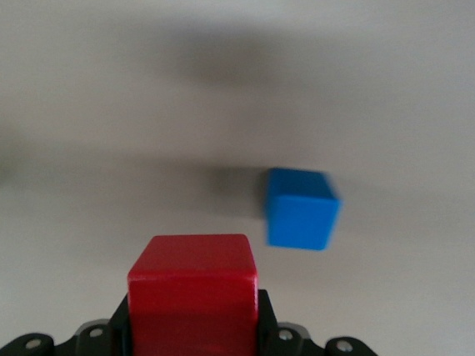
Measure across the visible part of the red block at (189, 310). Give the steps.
Physical size ≈ 4.8 cm
Endpoints: (130, 310), (257, 310)
Apparent size = 257 - 130 = 127 px
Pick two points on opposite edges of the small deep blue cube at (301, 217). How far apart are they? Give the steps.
Physical size ≈ 6.6 cm
Endpoints: (298, 248), (306, 171)
Apparent size = sqrt((306 - 298)^2 + (248 - 171)^2) = 77 px
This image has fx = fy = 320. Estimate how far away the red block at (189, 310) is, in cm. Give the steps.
Depth = focal length * physical size / apparent size = 320 * 4.8 / 127 = 12.1 cm
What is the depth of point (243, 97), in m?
0.255
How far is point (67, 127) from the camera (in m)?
0.275
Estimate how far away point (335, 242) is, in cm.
31.7
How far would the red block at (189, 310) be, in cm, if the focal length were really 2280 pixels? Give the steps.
Depth = focal length * physical size / apparent size = 2280 * 4.8 / 127 = 86.2 cm
